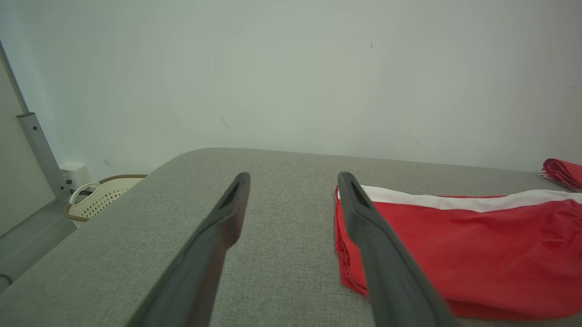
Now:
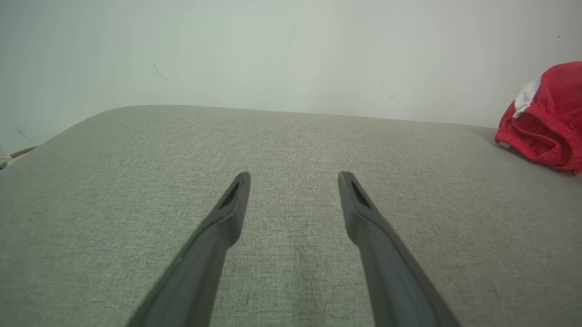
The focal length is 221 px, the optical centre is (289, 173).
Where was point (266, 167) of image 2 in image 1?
[321, 200]
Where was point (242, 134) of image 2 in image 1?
[298, 174]
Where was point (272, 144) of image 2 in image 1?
[323, 182]
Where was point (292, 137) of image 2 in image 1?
[337, 178]
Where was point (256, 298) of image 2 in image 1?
[325, 286]
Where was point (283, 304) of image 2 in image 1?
[343, 290]
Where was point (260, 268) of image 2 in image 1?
[326, 267]
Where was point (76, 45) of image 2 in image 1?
[165, 100]
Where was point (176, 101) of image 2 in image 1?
[235, 143]
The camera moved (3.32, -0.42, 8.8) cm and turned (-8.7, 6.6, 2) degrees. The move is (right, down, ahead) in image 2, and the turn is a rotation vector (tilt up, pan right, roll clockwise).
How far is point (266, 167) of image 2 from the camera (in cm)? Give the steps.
Same point in image 1: (321, 200)
Lens distortion: small
Without the rotation = (321, 200) rotated by (8.7, -6.6, -2) degrees = (295, 166)
Shift in x = 295 - 266 = 29 px
Pixels from centre = 295 - 289 = 6 px
Depth = (focal length × move right - pixels from centre × move ahead) / shift = (221 × 3.32 - 6 × 8.8) / 29 = (733.72 - 52.8) / 29 = 680.92 / 29 = 23.5 cm
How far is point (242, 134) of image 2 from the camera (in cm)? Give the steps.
Same point in image 1: (298, 174)
Lens distortion: small
Without the rotation = (298, 174) rotated by (8.7, -6.6, -2) degrees = (272, 140)
Shift in x = 272 - 242 = 30 px
Pixels from centre = 272 - 289 = -17 px
Depth = (focal length × move right - pixels from centre × move ahead) / shift = (221 × 3.32 - (-17) × 8.8) / 30 = (733.72 - (-149.6)) / 30 = 883.32 / 30 = 29.4 cm
